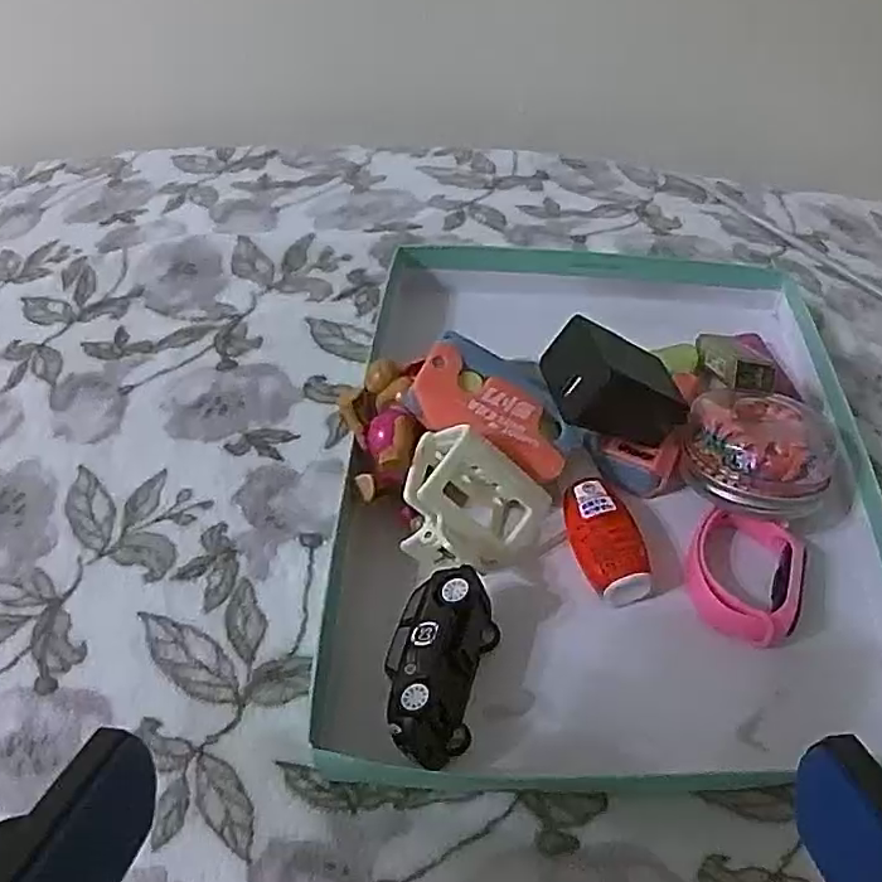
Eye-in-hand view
On the image's horizontal axis, does the toy car fall left or right of the black charger?
Left
If the robot picked up the toy car, which way would it have to carry it in the image to reach the black charger, down or up?
Up
So the gripper opens to 2 centimeters. Is the toy car narrow enough for it?
Nope
